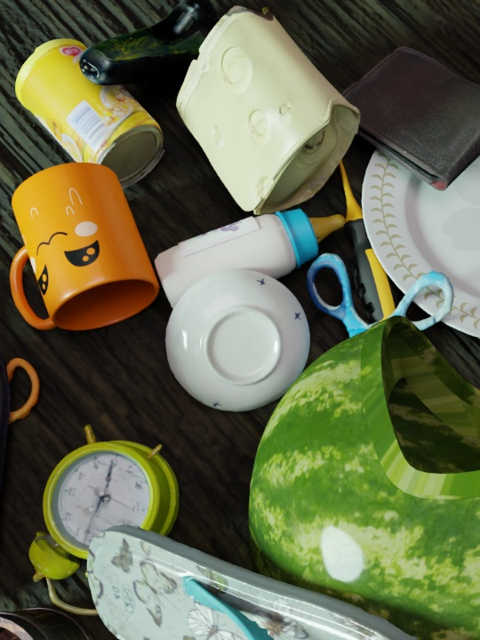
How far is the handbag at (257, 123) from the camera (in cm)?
61.5
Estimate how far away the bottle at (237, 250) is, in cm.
61.3
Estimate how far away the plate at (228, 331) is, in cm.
58.0
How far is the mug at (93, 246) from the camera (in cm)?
59.6
